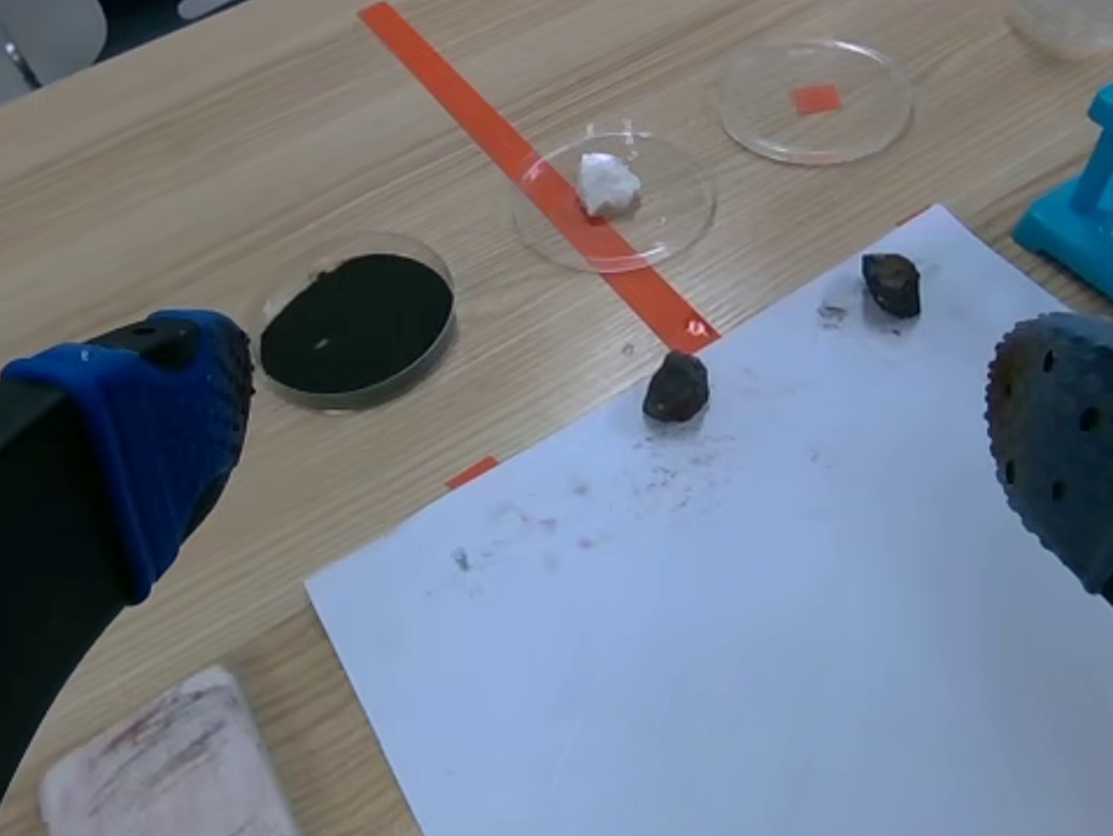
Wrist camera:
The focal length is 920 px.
[request] How wide should I open the fingers to get around the small stone seen at x=678, y=394?
[reply] 2.2 cm
[request] Camera-to-small stone seen at x=678, y=394 range?
A) 33.4 cm B) 22.8 cm
[reply] A
